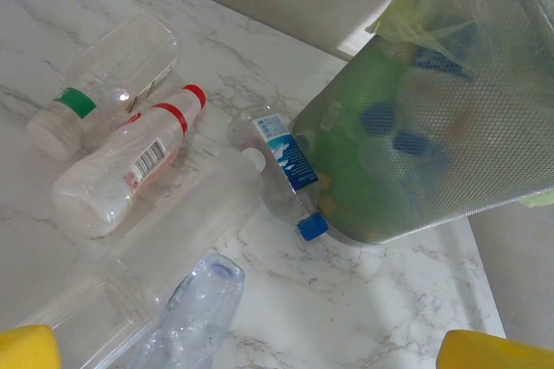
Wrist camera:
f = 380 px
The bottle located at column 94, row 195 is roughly 4.9 cm across.
